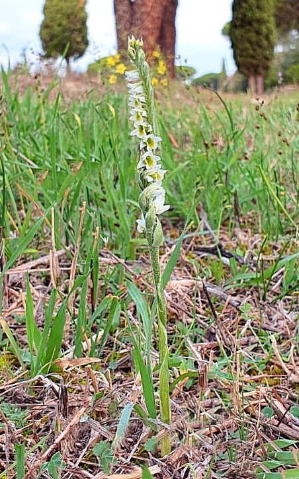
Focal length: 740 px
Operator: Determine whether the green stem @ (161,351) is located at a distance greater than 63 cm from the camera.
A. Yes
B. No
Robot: B.
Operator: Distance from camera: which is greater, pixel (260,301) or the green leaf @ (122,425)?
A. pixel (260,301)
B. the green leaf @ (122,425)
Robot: A.
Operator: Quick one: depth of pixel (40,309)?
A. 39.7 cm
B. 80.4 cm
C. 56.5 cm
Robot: C.
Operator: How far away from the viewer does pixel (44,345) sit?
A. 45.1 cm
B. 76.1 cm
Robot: A.
